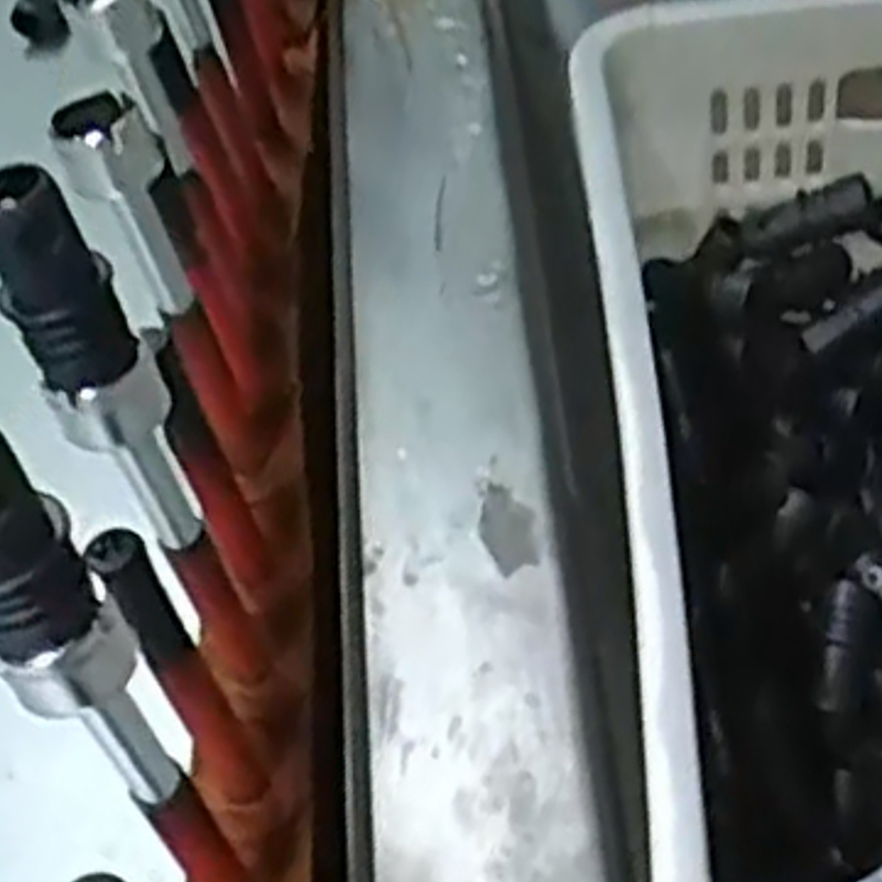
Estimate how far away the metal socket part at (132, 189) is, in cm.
57.9
